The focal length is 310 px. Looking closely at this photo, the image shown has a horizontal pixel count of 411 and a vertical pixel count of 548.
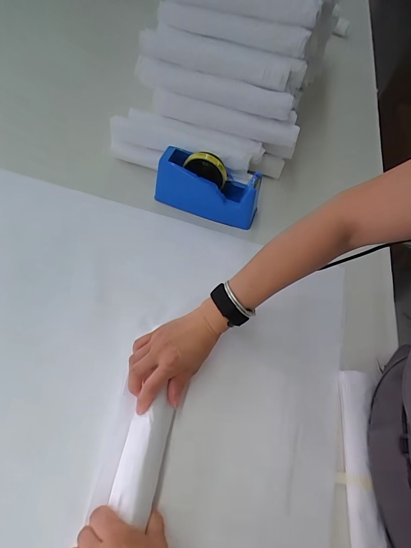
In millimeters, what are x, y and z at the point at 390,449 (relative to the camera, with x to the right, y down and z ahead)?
(200, 190, 339)

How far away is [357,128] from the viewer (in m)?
1.318

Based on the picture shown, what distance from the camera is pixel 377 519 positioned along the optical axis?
36.2cm

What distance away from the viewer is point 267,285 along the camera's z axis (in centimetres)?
38.6

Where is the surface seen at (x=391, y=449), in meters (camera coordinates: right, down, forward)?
(0.200, 0.188, 0.338)

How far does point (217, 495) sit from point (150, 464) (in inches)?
3.40

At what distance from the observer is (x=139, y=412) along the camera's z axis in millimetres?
386

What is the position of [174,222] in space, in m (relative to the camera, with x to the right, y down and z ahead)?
(-0.058, -0.096, 0.584)

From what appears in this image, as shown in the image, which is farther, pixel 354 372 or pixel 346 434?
pixel 354 372

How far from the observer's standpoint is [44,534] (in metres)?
0.396

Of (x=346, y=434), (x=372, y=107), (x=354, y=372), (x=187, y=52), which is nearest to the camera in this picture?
(x=346, y=434)

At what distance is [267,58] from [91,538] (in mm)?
679

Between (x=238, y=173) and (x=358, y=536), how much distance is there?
1.812ft

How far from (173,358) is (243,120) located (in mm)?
427

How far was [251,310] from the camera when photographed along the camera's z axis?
0.406 metres

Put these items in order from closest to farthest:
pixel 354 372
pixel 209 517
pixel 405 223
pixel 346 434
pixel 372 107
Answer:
pixel 405 223, pixel 209 517, pixel 346 434, pixel 354 372, pixel 372 107

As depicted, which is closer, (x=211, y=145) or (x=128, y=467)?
(x=128, y=467)

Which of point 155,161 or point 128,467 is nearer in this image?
point 128,467

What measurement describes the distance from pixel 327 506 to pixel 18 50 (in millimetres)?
1234

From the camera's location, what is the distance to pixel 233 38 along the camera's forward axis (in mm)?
507

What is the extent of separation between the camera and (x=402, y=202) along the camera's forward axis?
11.42 inches

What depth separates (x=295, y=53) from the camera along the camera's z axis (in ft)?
1.705

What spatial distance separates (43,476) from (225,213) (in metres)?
0.493
